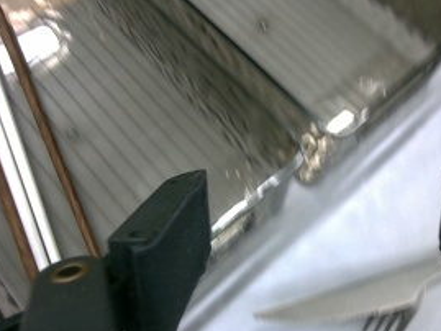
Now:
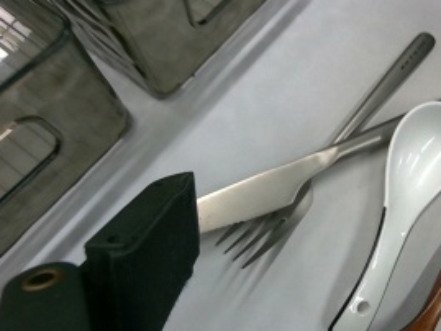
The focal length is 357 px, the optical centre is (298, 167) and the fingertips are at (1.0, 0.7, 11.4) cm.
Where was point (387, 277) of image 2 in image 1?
out of view
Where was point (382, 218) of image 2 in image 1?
out of view
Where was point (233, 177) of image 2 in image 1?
[363, 270]
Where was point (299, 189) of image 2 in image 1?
[421, 288]
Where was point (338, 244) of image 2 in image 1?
out of view
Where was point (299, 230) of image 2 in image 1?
[412, 325]
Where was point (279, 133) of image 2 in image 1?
[401, 233]
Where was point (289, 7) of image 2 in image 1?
[412, 120]
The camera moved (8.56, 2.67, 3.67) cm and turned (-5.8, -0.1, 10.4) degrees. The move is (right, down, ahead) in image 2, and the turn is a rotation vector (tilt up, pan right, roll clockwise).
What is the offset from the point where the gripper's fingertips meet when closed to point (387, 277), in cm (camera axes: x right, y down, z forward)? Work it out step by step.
In image 1: out of view, so can't triangulate
Depth ≈ 17.4 cm
Right of the camera = (x − centre x) × depth / focal length = (387 − 298) × 17.4 / 357 = 4.3 cm
Down from the camera = (y − centre y) × depth / focal length = (277 − 167) × 17.4 / 357 = 5.4 cm
Offset = (right, down, depth) − fingertips = (4.3, 5.4, 17.4) − (1.0, 0.7, 11.4) = (3.3, 4.7, 6.0) cm
Between the fingers? no
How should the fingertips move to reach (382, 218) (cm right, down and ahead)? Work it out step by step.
In image 1: out of view, so can't triangulate
Depth ≈ 18.1 cm
Right of the camera = (x − centre x) × depth / focal length = (382 − 298) × 18.1 / 357 = 4.3 cm
Down from the camera = (y − centre y) × depth / focal length = (218 − 167) × 18.1 / 357 = 2.6 cm
Offset = (right, down, depth) − fingertips = (4.3, 2.6, 18.1) − (1.0, 0.7, 11.4) = (3.3, 1.9, 6.7) cm
Between the fingers? no
